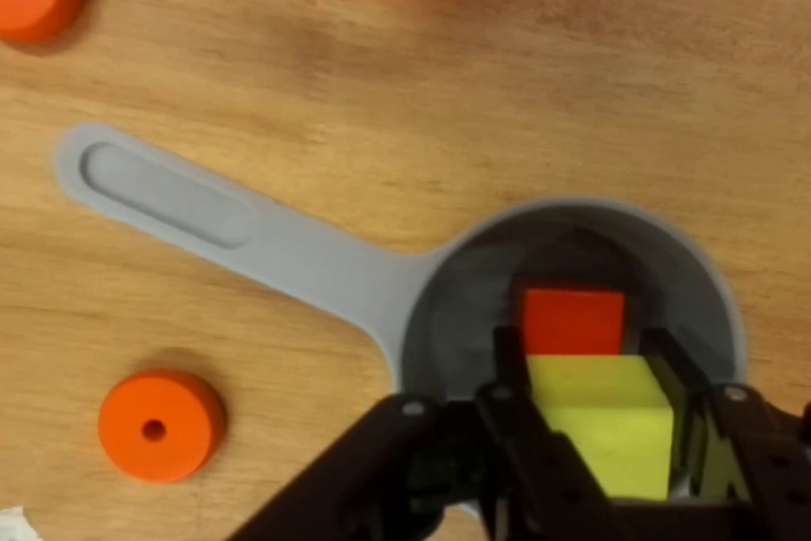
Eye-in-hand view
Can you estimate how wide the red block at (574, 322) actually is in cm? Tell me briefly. Somewhere near 1.9 cm.
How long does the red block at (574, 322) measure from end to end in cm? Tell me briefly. 2.9 cm or so.
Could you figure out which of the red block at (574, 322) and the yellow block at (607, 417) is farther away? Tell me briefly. Looks like the red block.
